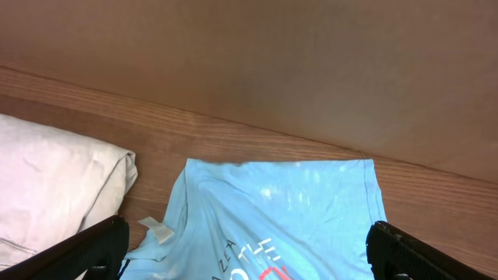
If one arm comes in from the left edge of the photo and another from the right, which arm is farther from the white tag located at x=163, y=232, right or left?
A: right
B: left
A
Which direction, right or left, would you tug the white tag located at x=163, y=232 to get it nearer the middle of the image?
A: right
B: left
A
